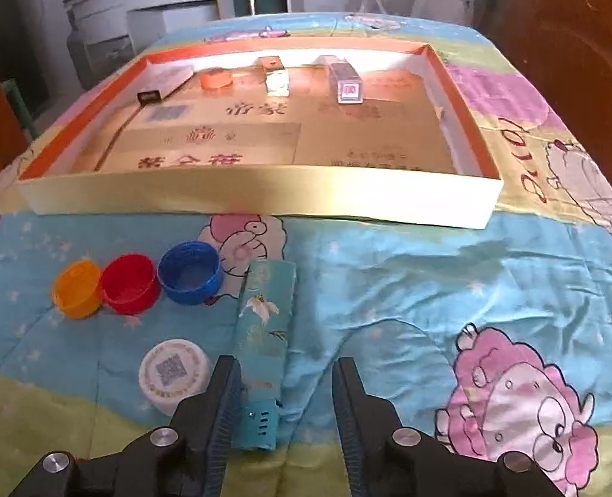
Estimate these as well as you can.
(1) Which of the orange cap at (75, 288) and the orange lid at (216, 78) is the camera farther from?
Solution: It would be the orange lid.
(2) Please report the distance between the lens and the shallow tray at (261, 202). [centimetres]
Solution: About 19 cm from the camera.
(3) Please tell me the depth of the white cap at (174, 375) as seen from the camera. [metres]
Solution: It's about 0.13 m away.
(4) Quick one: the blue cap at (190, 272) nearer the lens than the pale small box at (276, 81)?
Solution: yep
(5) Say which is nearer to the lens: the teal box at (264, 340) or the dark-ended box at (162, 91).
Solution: Should be the teal box.
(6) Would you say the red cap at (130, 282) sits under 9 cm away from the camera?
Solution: nope
